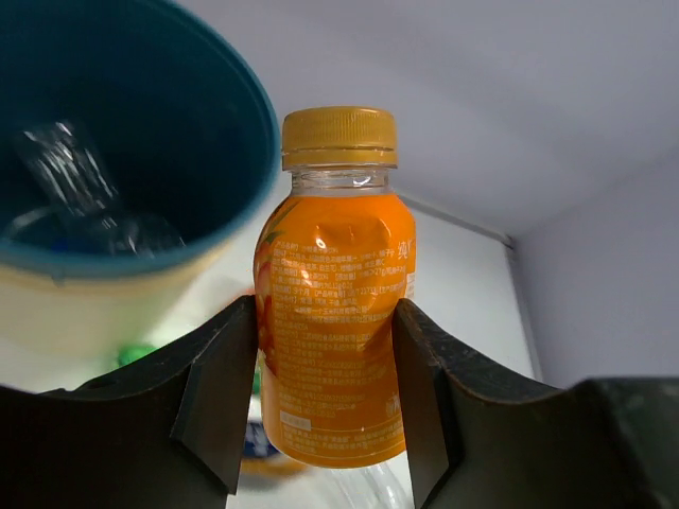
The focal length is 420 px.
Q: the depth at point (184, 320) (centimetres)? Format: JSON
A: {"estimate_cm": 51}
Q: Estimate the distance from the camera to point (475, 275). Give it in centimetres. Format: JSON
A: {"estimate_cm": 86}
Q: Camera distance of point (146, 76) (centimetres)? Format: JSON
A: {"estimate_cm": 36}
Q: Determine whether point (149, 34) is located at a distance greater than 26 cm from the camera. Format: JSON
A: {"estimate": true}
Q: Give me the range from the camera to point (156, 459). Give it in centimetres. Format: JSON
A: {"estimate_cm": 7}
